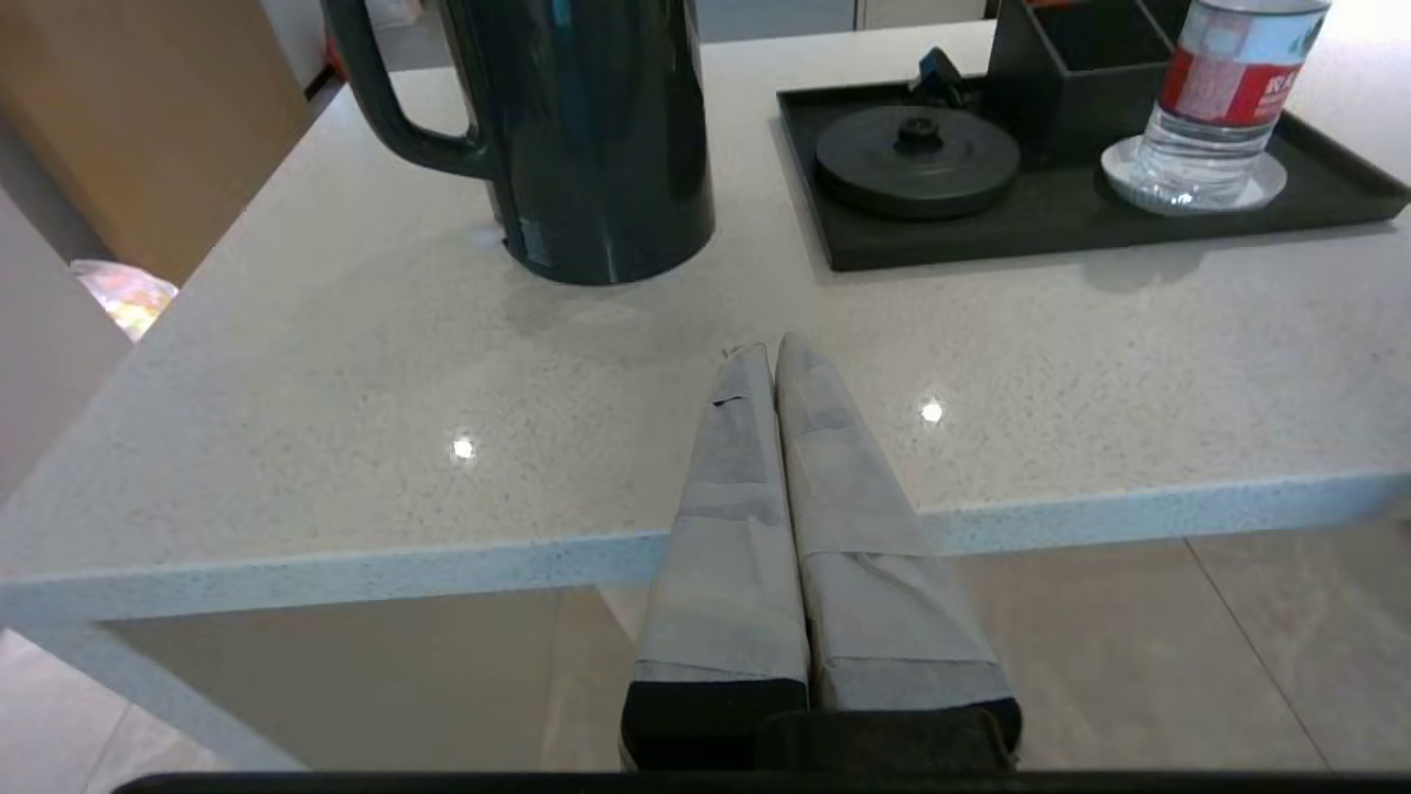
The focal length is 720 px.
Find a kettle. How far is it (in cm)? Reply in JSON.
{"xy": [595, 133], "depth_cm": 38.8}
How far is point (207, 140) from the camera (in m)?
2.21
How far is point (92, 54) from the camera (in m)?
1.79
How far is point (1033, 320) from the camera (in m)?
0.40
